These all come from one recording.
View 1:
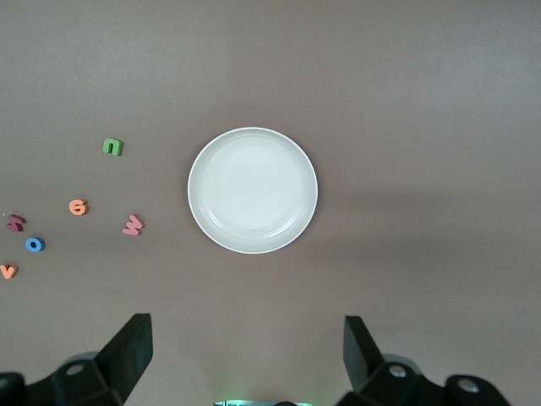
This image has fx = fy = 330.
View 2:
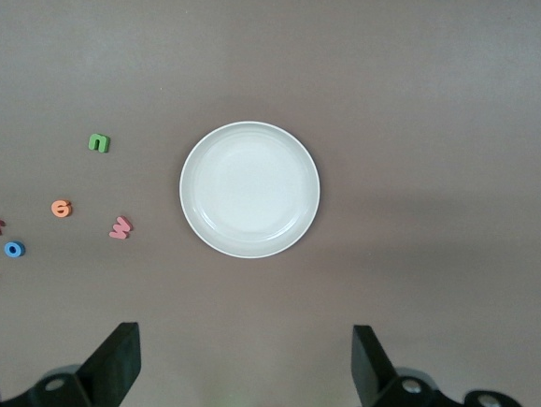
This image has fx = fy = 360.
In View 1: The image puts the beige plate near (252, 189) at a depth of 51.9 cm.
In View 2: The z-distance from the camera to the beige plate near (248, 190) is 53.3 cm.
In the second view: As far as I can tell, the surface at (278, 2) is 47.4 cm from the camera.
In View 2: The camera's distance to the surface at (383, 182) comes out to 53.1 cm.
